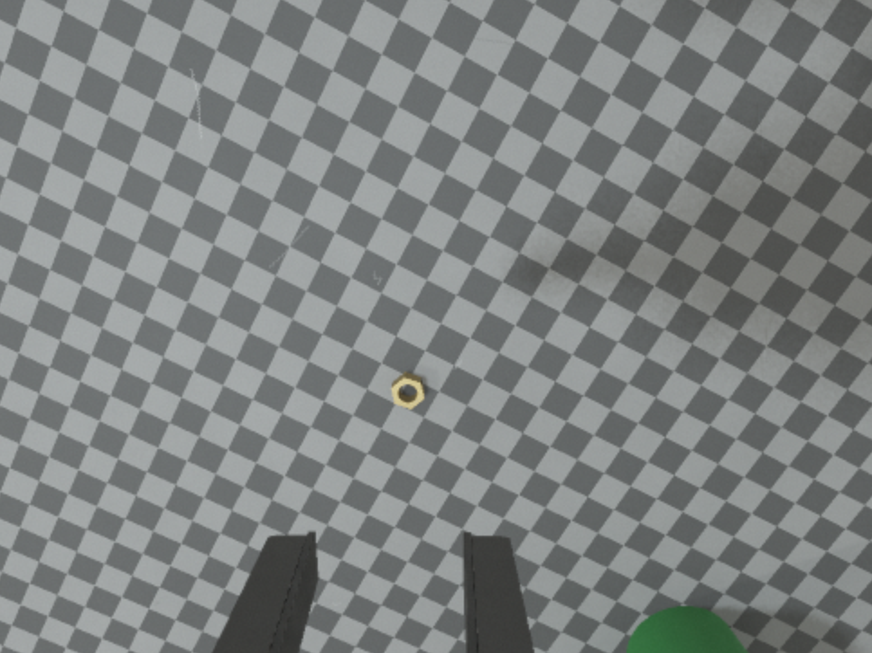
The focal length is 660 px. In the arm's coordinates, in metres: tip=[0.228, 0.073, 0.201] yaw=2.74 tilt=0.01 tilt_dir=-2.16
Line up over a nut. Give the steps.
Nut: at (407, 399)
Spot straight below the gripper: (421, 295)
Error right in the picture: about -0.006 m
Error up in the picture: about -0.046 m
Picture right, in the arm's axes = (cos(yaw), sin(yaw)) = (cos(2.74), sin(2.74)) = (-0.920, 0.391)
Picture up, in the arm's axes = (-sin(yaw), cos(yaw)) = (-0.391, -0.920)
Move = error right * picture right + error up * picture up = -0.006 * (-0.920, 0.391) + (-0.046) * (-0.391, -0.920) = (0.024, 0.040) m
New position = tip + move = (0.228, 0.073) + (0.024, 0.040) = (0.252, 0.113) m
Length of the move = sqrt(0.024^2 + 0.040^2) = 0.047 m
Lined up to begin with (within 0.02 m)? 0.047 >= 0.02, so no
